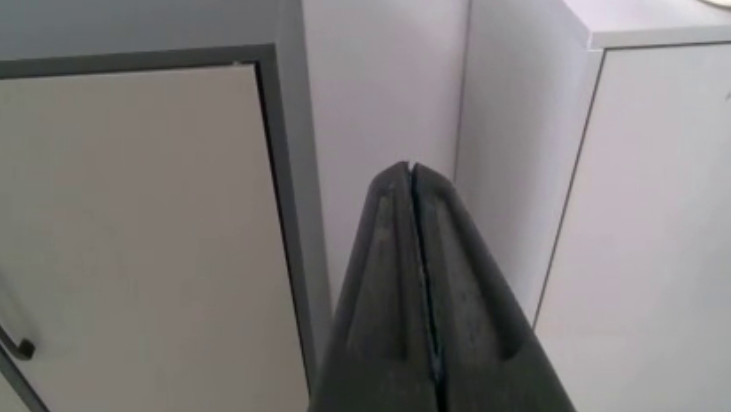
- point 181,36 z-depth (inches): 10
- camera proximity point 240,311 vs point 59,95: point 59,95
- depth of point 87,171 (inches): 11
